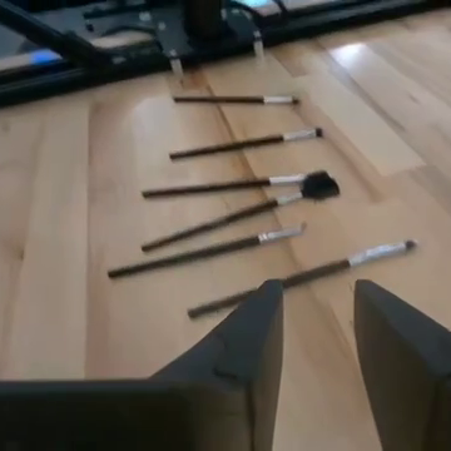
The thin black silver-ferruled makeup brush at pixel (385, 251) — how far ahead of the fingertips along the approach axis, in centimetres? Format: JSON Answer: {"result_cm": 15.2}
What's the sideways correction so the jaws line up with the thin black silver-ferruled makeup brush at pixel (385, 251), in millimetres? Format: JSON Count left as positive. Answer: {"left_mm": -57}
